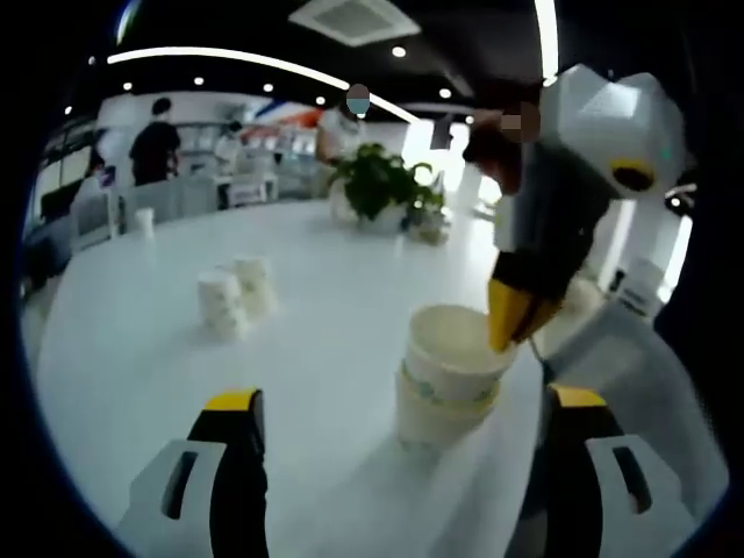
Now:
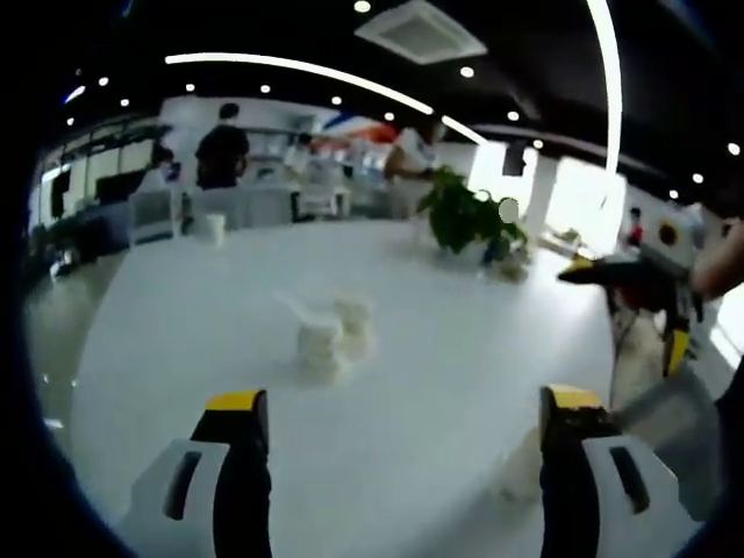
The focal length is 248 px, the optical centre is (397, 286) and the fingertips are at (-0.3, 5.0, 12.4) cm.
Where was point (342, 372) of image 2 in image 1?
[247, 334]
